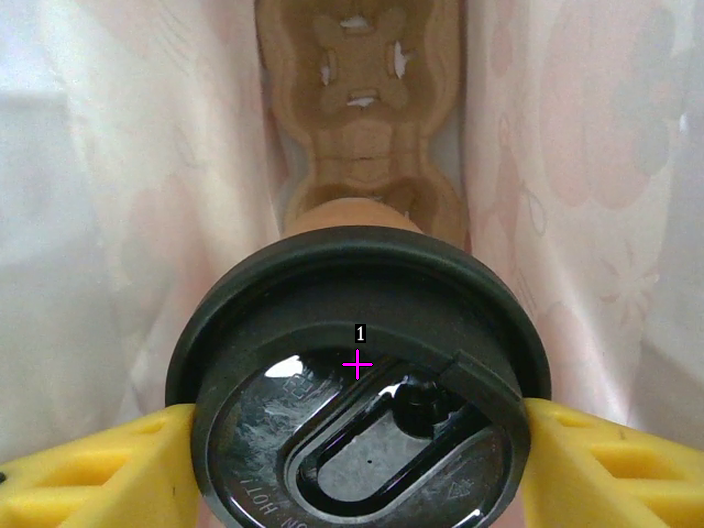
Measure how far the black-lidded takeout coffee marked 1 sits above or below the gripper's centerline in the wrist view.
2.3cm up.
